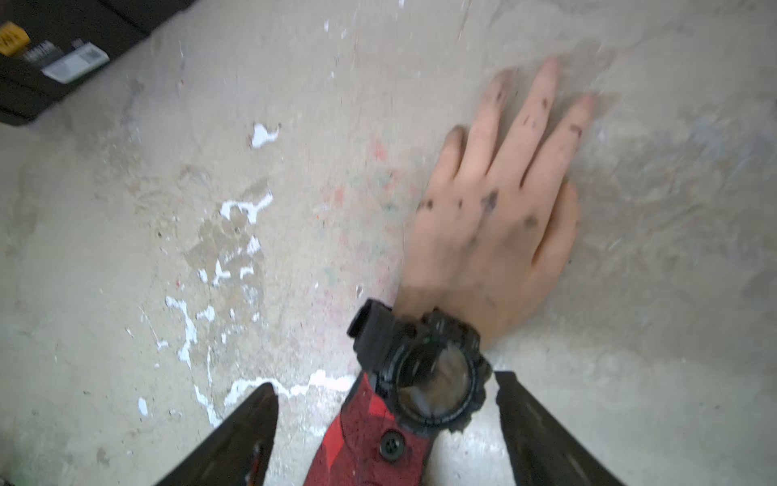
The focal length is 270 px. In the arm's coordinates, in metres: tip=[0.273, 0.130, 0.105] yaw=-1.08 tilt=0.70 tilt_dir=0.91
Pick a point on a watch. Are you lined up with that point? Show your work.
Watch: at (433, 375)
Spot straight below the gripper: (411, 372)
Gap right in the picture ≈ 0.008 m
Gap up in the picture ≈ -0.001 m
Picture right, in the arm's axes = (cos(yaw), sin(yaw)) = (cos(-1.08), sin(-1.08)) = (0.471, -0.882)
Picture up, in the arm's axes = (-sin(yaw), cos(yaw)) = (0.882, 0.471)
Move = gap right × picture right + gap up × picture up = 0.008 × (0.471, -0.882) + (-0.001) × (0.882, 0.471) = (0.003, -0.008) m
New position = tip + move = (0.273, 0.130) + (0.003, -0.008) = (0.276, 0.122) m
Distance to move = √(0.003² + (-0.008)²) = 0.009 m
Lined up (within 0.02 m)? 0.009 < 0.02, so yes
